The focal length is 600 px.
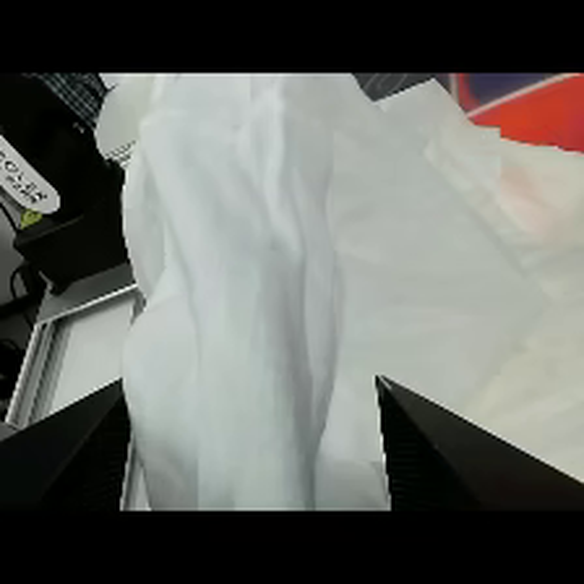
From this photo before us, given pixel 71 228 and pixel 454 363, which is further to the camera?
pixel 71 228

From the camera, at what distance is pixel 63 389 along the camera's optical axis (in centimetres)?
60.5

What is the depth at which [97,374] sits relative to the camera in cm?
59.4

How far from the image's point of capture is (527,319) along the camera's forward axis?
1.126 feet

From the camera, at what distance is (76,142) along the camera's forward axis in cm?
51.1

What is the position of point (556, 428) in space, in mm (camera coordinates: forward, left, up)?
(288, -146, -50)

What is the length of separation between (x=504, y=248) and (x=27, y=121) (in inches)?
14.50

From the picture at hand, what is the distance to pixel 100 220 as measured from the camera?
565 mm

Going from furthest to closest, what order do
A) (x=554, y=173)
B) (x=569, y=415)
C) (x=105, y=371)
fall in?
(x=105, y=371), (x=554, y=173), (x=569, y=415)

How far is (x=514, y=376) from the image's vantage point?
31.8 centimetres

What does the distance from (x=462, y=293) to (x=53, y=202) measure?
14.18 inches

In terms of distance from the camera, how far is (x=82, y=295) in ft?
2.130

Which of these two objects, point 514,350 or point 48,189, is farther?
point 48,189

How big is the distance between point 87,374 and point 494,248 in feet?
1.316

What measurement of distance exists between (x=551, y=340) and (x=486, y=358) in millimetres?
34

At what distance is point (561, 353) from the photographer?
314mm

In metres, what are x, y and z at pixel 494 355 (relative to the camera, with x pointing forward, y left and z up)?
(0.336, -0.135, -0.018)

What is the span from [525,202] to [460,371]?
153mm

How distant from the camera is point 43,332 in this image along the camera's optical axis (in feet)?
2.141

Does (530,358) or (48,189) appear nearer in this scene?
(530,358)

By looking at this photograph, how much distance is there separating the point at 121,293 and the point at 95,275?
0.049 m

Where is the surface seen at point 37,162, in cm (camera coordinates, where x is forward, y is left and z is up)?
(49.6, 17.9, 13.4)

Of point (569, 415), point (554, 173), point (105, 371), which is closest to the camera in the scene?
point (569, 415)
